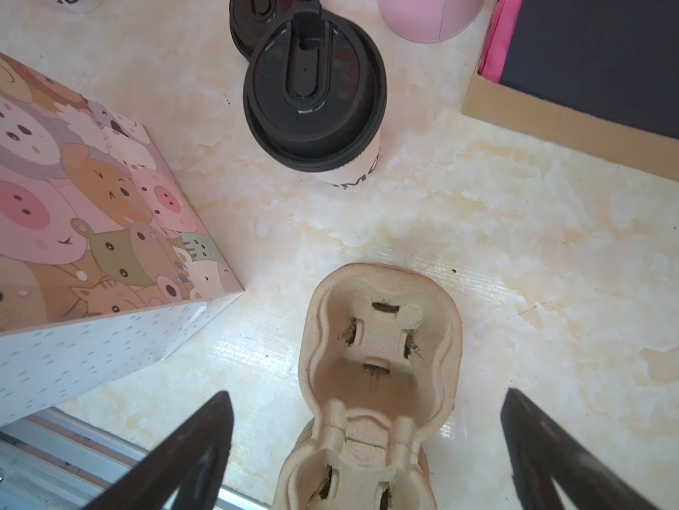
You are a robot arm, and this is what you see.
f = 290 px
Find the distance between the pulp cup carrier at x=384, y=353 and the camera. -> 229 mm
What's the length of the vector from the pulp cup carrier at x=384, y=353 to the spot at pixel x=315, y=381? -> 60 mm
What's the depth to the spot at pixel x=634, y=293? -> 221 mm
